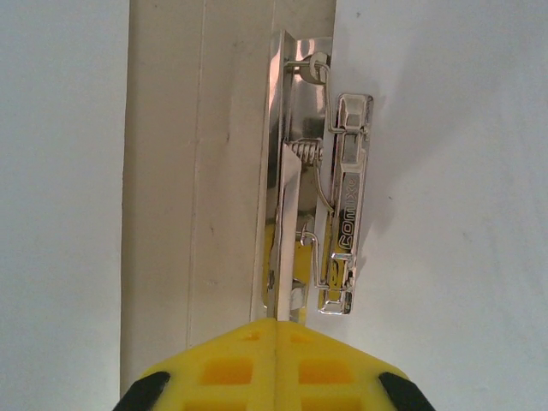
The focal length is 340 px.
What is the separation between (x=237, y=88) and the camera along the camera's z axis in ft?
0.308

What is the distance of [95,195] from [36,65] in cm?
4.0

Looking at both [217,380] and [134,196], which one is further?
[134,196]

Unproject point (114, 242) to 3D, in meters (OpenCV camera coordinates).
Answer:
(-0.048, 0.010, 0.100)

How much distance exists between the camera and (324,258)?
0.345 feet

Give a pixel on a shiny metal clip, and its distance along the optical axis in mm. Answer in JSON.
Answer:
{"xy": [318, 198], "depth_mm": 102}

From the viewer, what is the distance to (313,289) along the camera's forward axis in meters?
0.108

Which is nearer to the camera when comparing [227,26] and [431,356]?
[227,26]

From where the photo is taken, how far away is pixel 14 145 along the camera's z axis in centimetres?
9.5

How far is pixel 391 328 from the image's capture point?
112 millimetres

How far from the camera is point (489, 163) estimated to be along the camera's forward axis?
0.345 ft

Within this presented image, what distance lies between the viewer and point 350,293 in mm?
109

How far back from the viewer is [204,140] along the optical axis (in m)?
0.096

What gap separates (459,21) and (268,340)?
0.104m

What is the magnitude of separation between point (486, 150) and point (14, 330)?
0.515 ft

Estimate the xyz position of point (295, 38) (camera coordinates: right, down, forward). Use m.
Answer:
(0.006, -0.048, 0.094)
